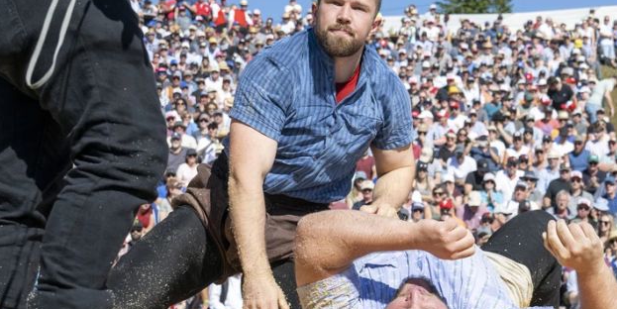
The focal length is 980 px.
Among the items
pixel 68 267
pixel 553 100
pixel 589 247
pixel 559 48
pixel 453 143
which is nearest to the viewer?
pixel 68 267

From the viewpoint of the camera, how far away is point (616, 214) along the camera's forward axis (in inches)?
495

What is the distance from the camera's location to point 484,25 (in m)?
28.9

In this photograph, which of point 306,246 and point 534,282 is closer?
point 306,246

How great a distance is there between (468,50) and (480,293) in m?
21.1

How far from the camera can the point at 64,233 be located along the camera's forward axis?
2593 millimetres

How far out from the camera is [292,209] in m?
4.38

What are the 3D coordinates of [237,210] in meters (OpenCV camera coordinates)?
(-0.28, 0.22, 3.82)

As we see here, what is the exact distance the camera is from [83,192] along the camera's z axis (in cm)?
261

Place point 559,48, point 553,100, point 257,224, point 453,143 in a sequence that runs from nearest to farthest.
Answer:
point 257,224, point 453,143, point 553,100, point 559,48

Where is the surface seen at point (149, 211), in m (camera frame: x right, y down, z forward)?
(-1.91, 0.68, 11.88)

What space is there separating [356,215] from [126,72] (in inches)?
44.7

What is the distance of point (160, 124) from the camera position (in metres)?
2.71

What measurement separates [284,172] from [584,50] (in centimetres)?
2170

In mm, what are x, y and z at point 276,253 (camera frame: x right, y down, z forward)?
(-139, 433, 4328)

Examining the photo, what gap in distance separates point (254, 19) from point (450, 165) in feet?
41.7

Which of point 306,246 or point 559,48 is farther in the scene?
point 559,48

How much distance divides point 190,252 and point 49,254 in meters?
1.60

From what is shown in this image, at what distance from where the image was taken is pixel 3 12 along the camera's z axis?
102 inches

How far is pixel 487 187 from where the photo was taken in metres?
13.1

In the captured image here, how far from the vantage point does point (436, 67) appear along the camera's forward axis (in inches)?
858

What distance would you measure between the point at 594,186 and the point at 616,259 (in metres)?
2.85

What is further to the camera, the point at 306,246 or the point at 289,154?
the point at 289,154
